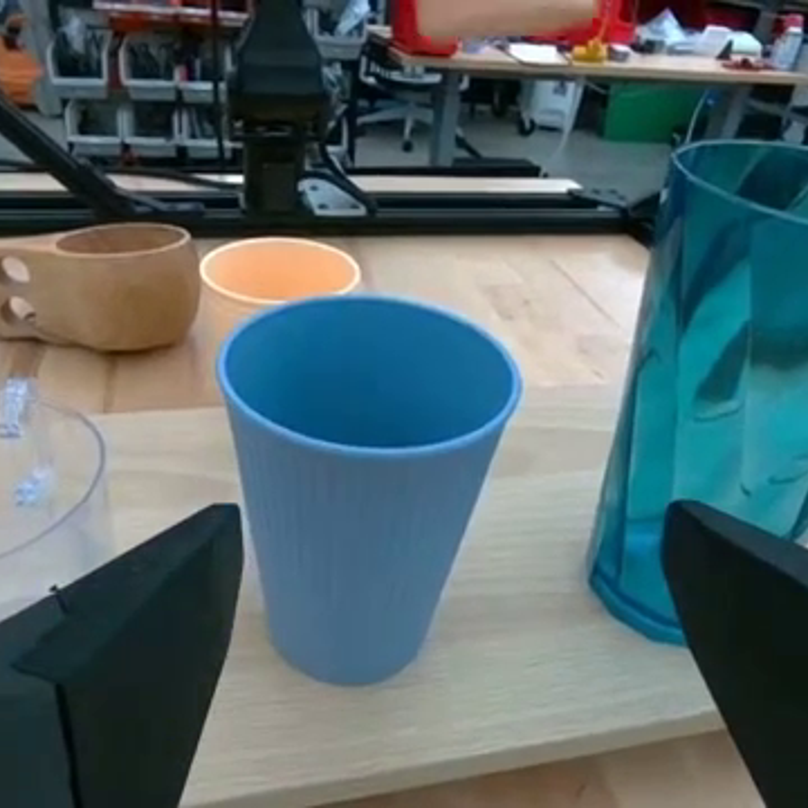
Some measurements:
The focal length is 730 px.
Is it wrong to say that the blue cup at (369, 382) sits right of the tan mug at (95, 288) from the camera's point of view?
no
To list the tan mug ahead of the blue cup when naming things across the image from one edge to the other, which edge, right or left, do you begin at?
left
